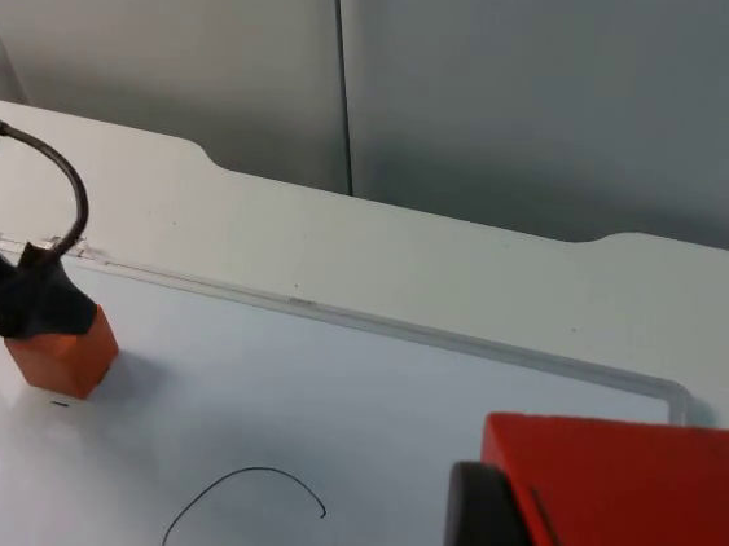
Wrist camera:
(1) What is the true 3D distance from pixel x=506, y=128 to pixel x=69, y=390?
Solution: Roughly 0.410m in a straight line.
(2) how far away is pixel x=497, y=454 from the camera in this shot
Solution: Somewhere near 0.125m.
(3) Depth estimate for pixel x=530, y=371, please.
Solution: Approximately 0.579m.
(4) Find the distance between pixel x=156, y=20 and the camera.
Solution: Looks like 0.743m.
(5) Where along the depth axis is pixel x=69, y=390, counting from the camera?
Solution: Roughly 0.563m.
